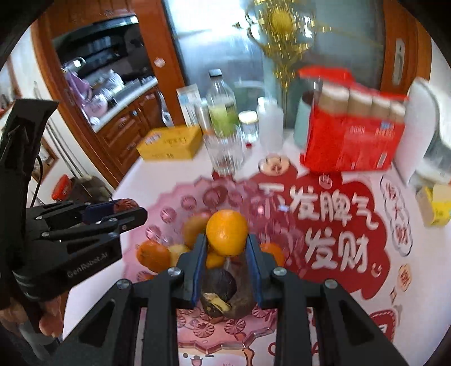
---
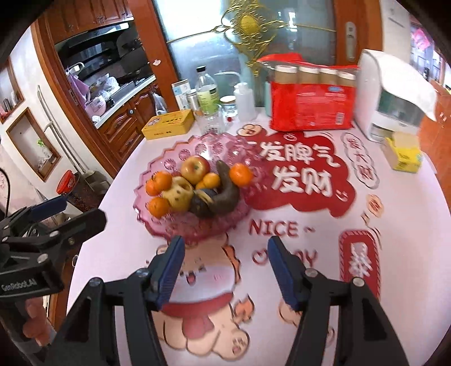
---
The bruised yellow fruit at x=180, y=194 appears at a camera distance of 31.5cm.
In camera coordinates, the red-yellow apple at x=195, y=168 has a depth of 35.8cm.
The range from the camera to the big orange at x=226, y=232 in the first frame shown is 10.6cm.
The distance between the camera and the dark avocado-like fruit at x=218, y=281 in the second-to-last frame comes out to 20.5cm.
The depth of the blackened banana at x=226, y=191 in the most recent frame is 30.1cm.
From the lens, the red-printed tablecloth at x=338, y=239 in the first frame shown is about 25.8cm away.
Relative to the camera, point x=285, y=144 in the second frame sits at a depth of 43.4cm.
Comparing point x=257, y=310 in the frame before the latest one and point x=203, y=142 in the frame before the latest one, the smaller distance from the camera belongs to point x=257, y=310 in the frame before the latest one.
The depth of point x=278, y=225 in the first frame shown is 24.9cm.
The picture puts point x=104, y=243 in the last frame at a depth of 35.2cm.
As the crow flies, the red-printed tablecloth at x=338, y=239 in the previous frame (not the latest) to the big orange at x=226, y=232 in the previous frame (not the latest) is 26.2cm.
